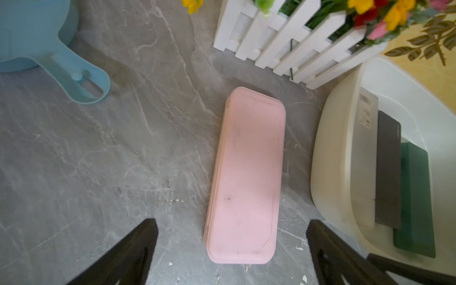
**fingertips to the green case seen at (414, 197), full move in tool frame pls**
34.9 cm right; 14.1 cm down; 15.7 cm forward.

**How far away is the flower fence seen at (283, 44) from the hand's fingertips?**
About 22.5 cm.

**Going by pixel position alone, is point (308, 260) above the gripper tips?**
No.

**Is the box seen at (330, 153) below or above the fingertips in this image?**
Above.

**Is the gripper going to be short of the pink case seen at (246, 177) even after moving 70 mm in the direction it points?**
Yes.

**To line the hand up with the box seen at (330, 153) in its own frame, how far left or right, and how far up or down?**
14.6 cm right; 3.4 cm down.

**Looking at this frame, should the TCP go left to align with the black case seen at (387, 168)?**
No.

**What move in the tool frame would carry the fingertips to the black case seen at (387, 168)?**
28.9 cm right; 9.0 cm down; 17.4 cm forward.

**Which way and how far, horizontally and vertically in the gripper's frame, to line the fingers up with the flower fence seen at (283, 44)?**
7.5 cm right; 9.7 cm up.

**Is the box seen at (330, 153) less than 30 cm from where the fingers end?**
Yes.

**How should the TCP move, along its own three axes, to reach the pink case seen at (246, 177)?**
2.2 cm right; 4.4 cm down; 9.6 cm forward.

